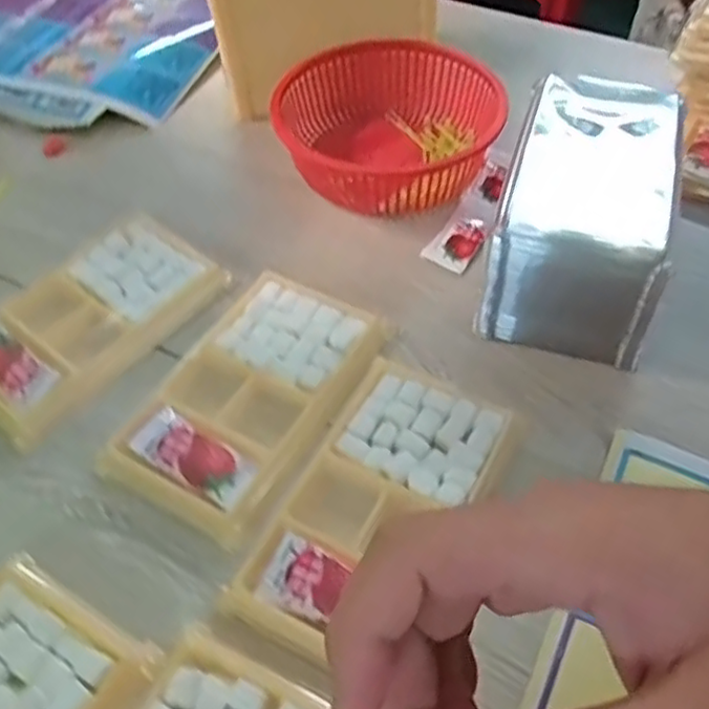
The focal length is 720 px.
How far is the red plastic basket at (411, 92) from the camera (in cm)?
44.4
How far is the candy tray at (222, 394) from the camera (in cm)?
34.2
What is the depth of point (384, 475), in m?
0.298
